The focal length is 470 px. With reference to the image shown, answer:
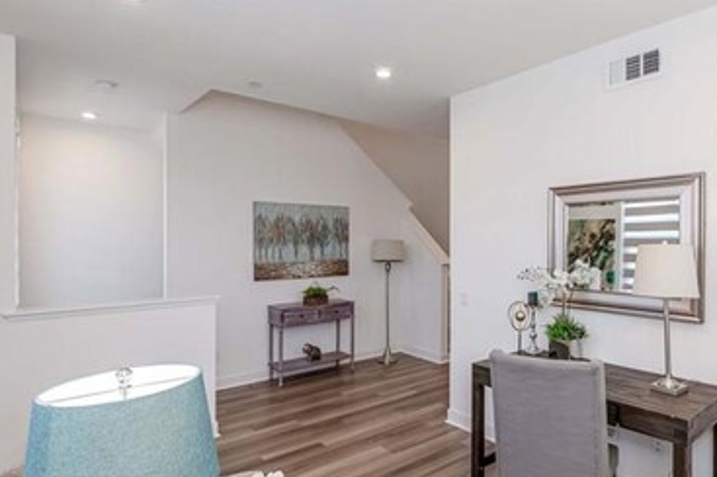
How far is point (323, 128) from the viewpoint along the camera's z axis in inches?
225

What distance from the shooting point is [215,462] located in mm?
1165

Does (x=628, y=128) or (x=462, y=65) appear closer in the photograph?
(x=628, y=128)

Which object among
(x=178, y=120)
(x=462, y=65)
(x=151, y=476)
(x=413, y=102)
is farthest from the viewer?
(x=178, y=120)

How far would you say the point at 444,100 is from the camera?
3814 millimetres

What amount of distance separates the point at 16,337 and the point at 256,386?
2.25 meters

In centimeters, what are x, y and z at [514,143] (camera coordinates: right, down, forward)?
(113, -67, 318)

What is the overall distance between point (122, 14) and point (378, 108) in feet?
6.38

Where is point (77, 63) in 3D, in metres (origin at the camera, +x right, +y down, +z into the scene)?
(-1.82, -1.17, 3.67)

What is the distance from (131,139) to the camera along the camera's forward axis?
5.71 meters

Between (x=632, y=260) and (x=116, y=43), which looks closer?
(x=632, y=260)

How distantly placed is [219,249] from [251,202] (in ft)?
1.94

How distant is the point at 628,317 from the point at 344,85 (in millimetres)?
2553

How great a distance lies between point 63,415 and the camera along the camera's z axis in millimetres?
1008

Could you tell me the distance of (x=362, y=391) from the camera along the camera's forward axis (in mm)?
4638

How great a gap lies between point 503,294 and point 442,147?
2.94 meters

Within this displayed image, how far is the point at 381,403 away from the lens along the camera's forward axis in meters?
4.27

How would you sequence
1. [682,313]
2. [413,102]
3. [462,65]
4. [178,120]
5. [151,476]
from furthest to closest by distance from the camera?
1. [178,120]
2. [413,102]
3. [462,65]
4. [682,313]
5. [151,476]

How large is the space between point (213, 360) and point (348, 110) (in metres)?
2.37

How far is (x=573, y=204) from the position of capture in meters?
2.74

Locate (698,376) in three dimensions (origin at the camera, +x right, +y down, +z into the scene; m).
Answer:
(1.76, 0.71, 2.10)

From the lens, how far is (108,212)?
556 centimetres

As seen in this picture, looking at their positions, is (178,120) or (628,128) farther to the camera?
(178,120)
